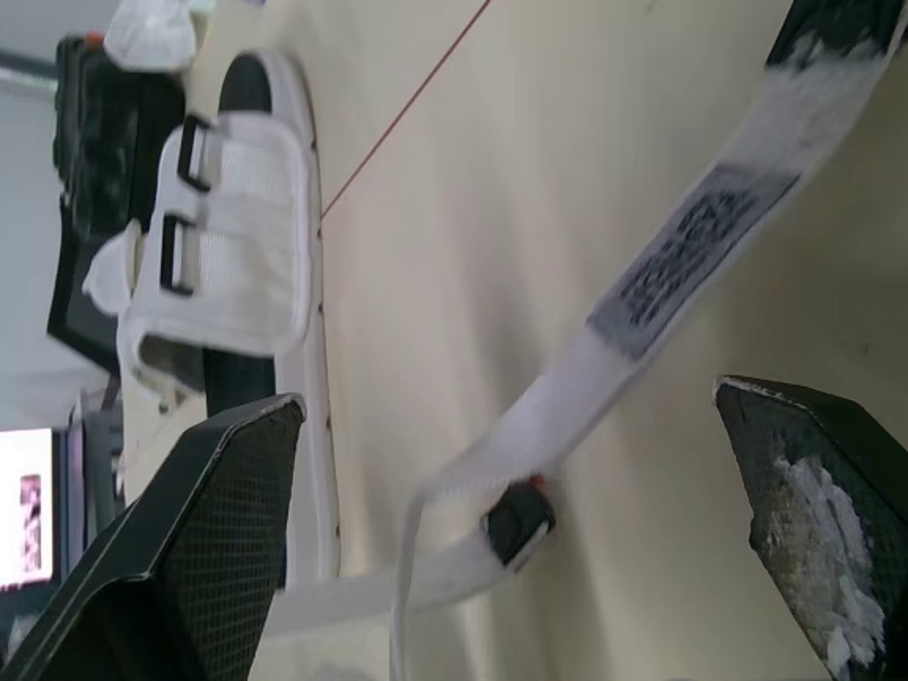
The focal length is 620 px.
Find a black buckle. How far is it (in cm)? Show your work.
Pixel: (519, 522)
Opposite edges: (493, 552), (543, 493)
Size in pixels = √((543 − 493)² + (552 − 493)²) = 77 px
Real size ≈ 1.9 cm
Depth = focal length × real size ÷ size in pixels = 620 × 1.9 ÷ 77 = 15.3 cm
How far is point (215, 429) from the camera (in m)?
0.078
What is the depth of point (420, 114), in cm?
20.6
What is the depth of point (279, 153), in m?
0.268
